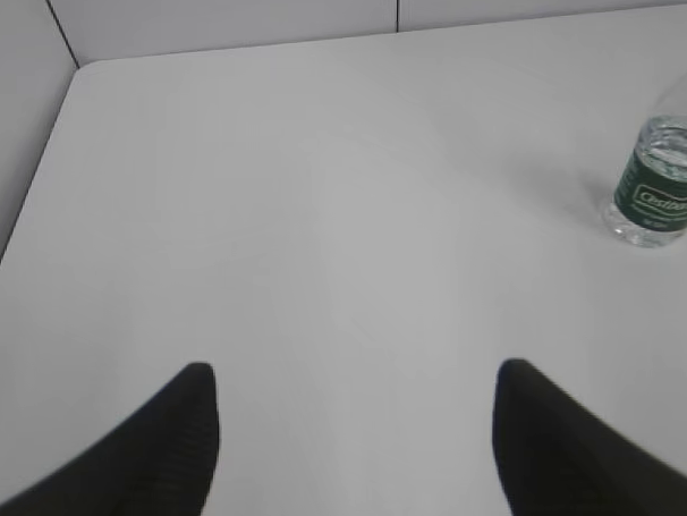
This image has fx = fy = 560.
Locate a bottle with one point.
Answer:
660,172
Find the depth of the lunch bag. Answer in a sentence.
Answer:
I'd need a view that shows the lunch bag, and this one doesn't.
